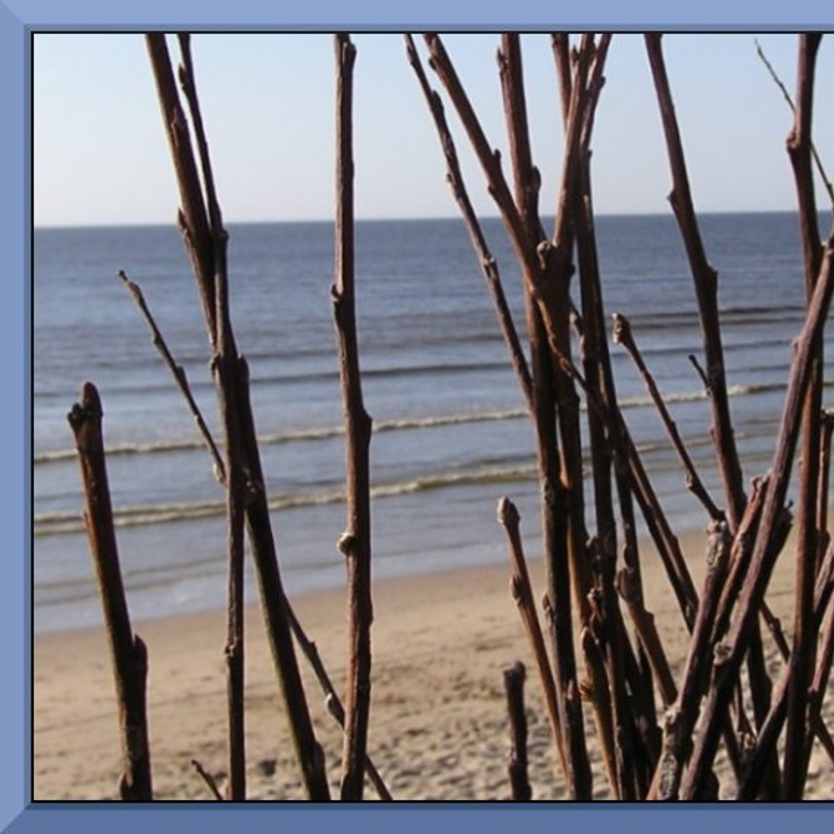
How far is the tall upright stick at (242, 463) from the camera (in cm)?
136.5
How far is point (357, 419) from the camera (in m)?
1.388
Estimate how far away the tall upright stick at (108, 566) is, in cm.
131.4
